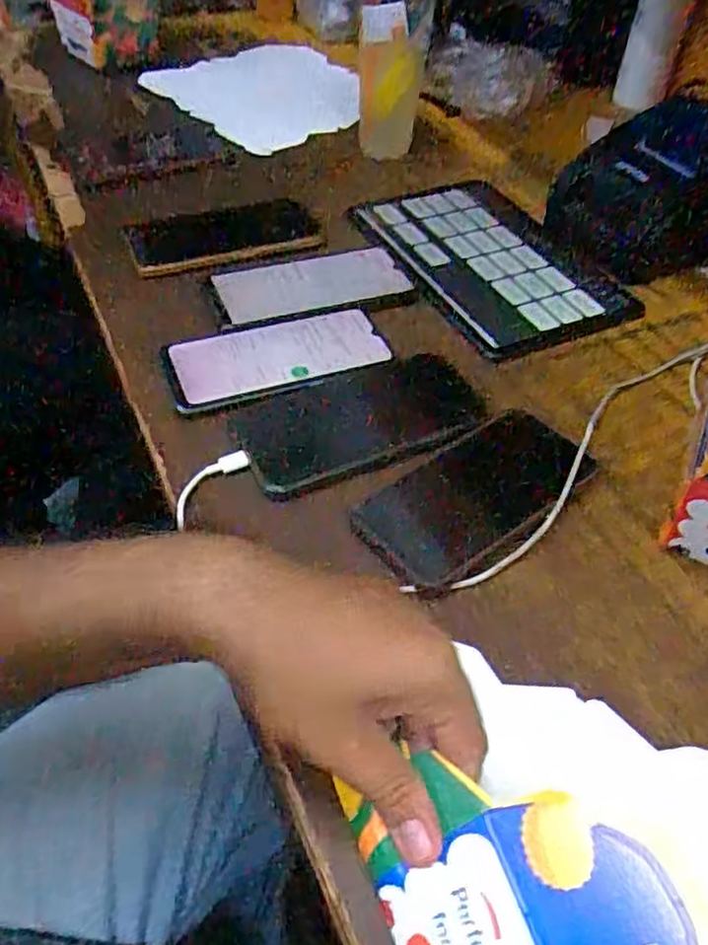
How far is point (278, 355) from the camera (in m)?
0.519
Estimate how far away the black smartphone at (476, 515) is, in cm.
44.6
